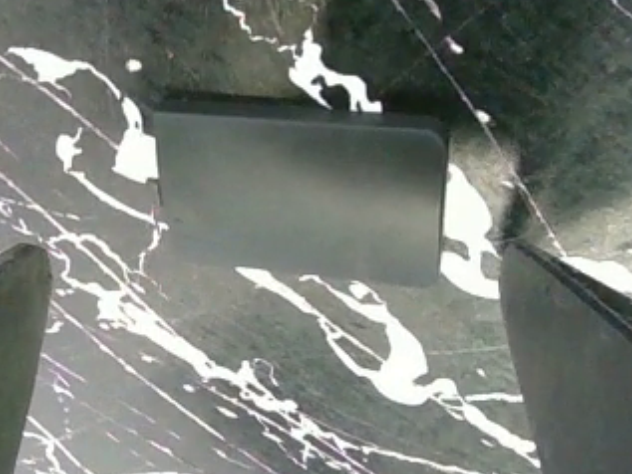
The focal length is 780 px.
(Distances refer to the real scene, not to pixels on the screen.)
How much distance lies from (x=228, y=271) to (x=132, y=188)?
0.094 ft

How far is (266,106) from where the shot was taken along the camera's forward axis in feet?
0.485

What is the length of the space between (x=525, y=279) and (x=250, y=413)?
0.313ft

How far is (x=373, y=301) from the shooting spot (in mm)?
174

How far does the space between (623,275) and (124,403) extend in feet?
0.438

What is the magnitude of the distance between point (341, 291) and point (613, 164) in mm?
63

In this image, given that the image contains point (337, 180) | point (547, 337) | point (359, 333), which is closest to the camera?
point (547, 337)

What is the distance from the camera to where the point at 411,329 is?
177mm

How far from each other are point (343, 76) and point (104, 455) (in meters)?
0.149

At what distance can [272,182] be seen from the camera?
0.506 feet

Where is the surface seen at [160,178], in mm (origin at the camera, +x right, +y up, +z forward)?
(-32, 12, 161)

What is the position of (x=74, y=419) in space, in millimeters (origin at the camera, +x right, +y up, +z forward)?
(-69, -52, 227)

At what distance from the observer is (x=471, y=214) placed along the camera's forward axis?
154 mm

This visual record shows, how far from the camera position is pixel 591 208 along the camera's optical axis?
0.148 meters

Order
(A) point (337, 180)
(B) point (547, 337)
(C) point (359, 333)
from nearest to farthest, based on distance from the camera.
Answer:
(B) point (547, 337) < (A) point (337, 180) < (C) point (359, 333)

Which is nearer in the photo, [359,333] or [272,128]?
[272,128]

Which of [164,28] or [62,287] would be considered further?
[62,287]

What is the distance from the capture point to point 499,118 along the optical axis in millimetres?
139

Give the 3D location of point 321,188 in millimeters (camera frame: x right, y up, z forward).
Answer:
(1, 10, 152)

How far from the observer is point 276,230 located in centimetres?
16.1

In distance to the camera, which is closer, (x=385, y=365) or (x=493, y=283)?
(x=493, y=283)

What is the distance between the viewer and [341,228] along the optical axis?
0.157 m

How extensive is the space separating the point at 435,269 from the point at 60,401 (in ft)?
0.400
